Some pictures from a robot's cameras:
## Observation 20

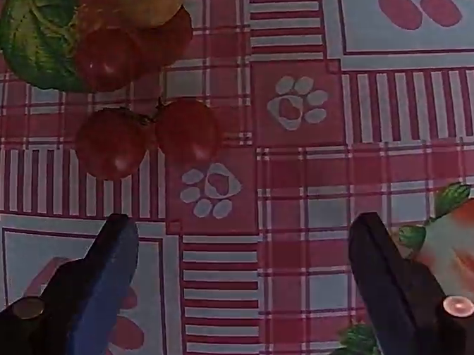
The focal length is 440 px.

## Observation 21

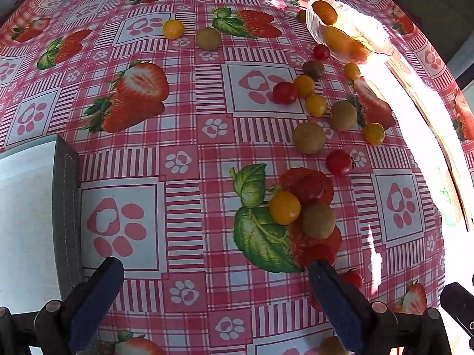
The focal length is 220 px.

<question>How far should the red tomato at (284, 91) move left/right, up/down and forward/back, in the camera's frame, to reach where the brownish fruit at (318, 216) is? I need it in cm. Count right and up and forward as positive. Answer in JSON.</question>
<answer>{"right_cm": 1.1, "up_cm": -10.3, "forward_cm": -3.0}</answer>
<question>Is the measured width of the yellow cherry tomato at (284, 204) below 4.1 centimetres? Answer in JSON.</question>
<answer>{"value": true}</answer>
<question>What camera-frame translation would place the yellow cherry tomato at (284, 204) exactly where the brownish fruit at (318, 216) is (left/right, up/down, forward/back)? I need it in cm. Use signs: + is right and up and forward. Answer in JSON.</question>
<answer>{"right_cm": 2.4, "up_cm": -0.8, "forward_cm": -0.4}</answer>
